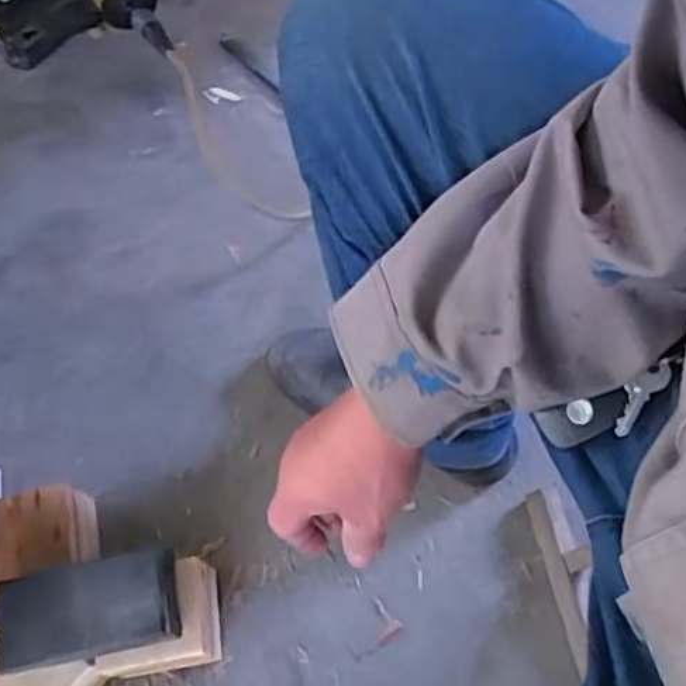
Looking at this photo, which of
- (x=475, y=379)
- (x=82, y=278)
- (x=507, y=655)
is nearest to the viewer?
(x=475, y=379)

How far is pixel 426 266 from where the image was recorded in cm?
42.4

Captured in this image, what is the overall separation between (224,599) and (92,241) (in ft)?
1.443

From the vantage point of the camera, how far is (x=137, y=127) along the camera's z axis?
1017 millimetres

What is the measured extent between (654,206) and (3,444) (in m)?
0.745

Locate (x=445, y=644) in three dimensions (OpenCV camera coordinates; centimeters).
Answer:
(10.0, 28.6, 76.2)

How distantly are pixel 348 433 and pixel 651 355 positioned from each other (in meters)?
0.172

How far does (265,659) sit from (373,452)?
1.330 feet

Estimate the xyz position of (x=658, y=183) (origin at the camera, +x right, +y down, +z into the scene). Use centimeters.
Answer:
(13.3, -6.7, 32.7)

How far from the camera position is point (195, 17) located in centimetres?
107.3

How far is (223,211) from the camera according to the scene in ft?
3.172

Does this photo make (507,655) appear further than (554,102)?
Yes

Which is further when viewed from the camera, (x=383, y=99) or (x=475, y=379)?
(x=383, y=99)

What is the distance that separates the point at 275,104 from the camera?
1009 millimetres

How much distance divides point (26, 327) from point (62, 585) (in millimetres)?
336

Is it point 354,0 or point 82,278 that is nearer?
point 354,0

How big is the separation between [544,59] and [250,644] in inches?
23.31

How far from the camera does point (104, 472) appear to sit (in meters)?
0.850

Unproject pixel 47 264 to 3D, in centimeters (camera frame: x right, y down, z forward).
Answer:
(-33.5, -9.1, 95.1)

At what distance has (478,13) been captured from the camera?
457 mm

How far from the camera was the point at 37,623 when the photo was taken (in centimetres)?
69.5

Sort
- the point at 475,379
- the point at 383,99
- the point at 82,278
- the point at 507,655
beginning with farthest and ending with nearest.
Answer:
the point at 82,278
the point at 507,655
the point at 383,99
the point at 475,379

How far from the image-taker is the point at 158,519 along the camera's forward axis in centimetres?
82.8
